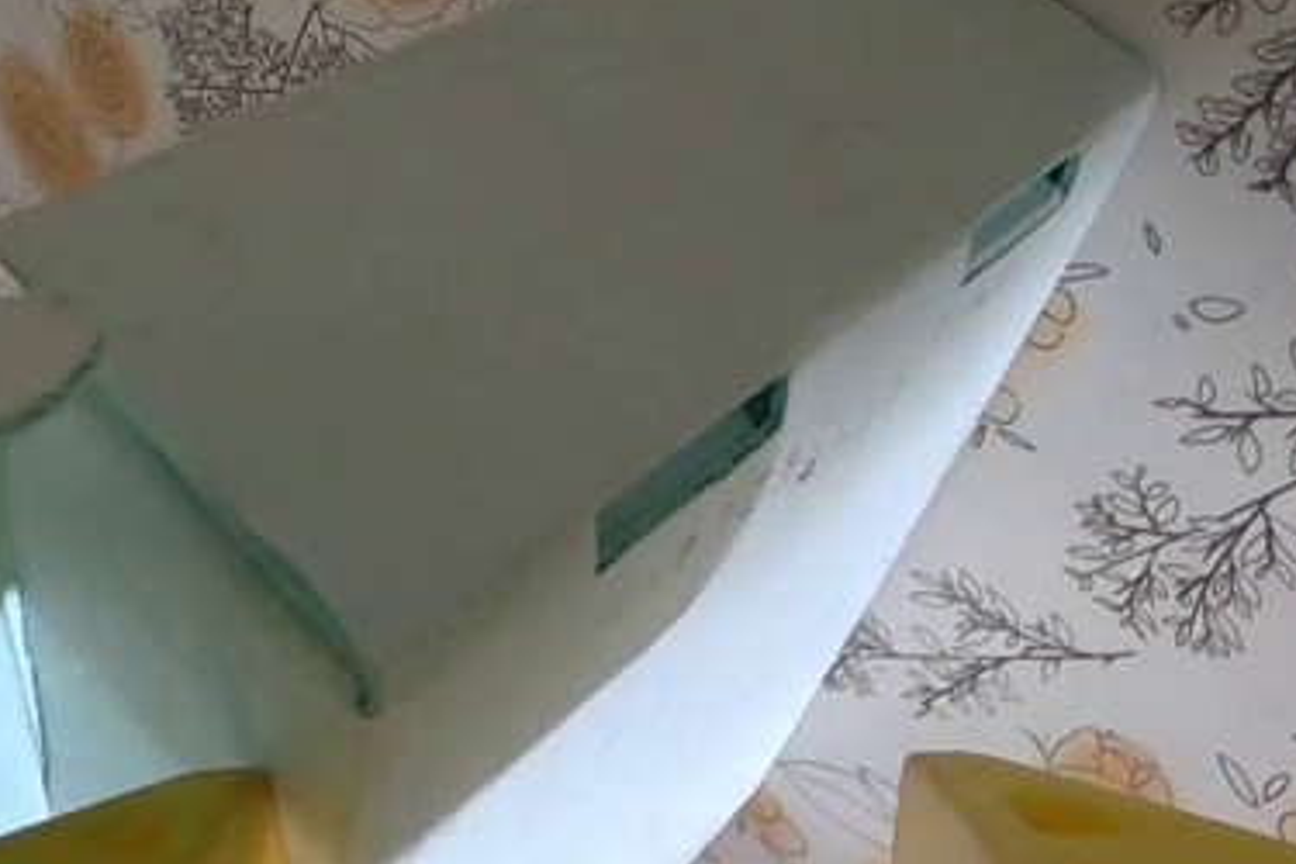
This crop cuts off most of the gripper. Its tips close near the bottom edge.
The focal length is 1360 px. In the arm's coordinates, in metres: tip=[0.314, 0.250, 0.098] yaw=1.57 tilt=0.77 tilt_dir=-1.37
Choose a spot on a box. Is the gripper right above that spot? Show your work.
Box: pixel (568, 281)
Spot straight below the gripper: (1130, 317)
Offset right in the picture ≈ -0.014 m
Offset up in the picture ≈ 0.032 m
Picture right, in the arm's axes = (cos(yaw), sin(yaw)) = (cos(1.57), sin(1.57)) = (0.001, 1.000)
Picture up, in the arm's axes = (-sin(yaw), cos(yaw)) = (-1.000, 0.001)
Move = offset right × picture right + offset up × picture up = -0.014 × (0.001, 1.000) + 0.032 × (-1.000, 0.001) = (-0.032, -0.014) m
New position = tip + move = (0.314, 0.250) + (-0.032, -0.014) = (0.282, 0.236) m
Distance to move = √((-0.032)² + (-0.014)²) = 0.035 m
Lined up (within 0.02 m)? 0.035 ≥ 0.02, so no
